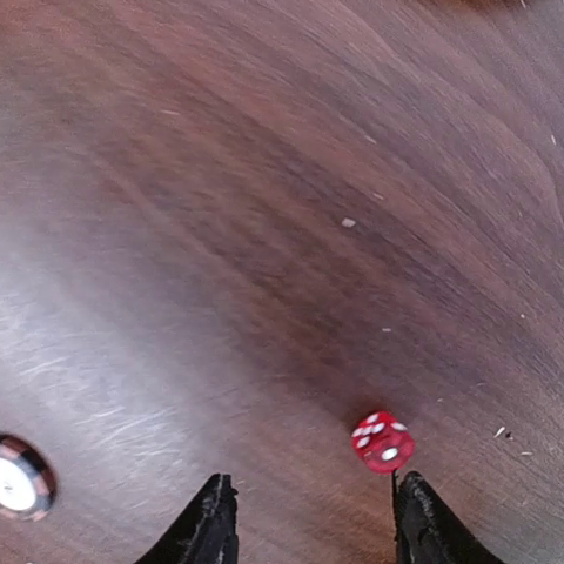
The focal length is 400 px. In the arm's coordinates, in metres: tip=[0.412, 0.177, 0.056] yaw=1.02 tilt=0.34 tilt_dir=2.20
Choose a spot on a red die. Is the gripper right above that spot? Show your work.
Red die: at (383, 442)
Where the gripper would land: (300, 425)
Offset right in the image ≈ 0.026 m
Offset up in the image ≈ -0.003 m
Image right, in the arm's axes = (cos(yaw), sin(yaw)) = (cos(1.02), sin(1.02)) = (0.523, 0.852)
Image up, in the arm's axes = (-sin(yaw), cos(yaw)) = (-0.852, 0.523)
Move = offset right · image right + offset up · image up = 0.026 · (0.523, 0.852) + (-0.003) · (-0.852, 0.523) = (0.016, 0.021) m
New position = tip + move = (0.412, 0.177) + (0.016, 0.021) = (0.428, 0.198) m
Length of the move = √(0.016² + 0.021²) = 0.026 m
Lined up (within 0.02 m)? 0.026 ≥ 0.02, so no
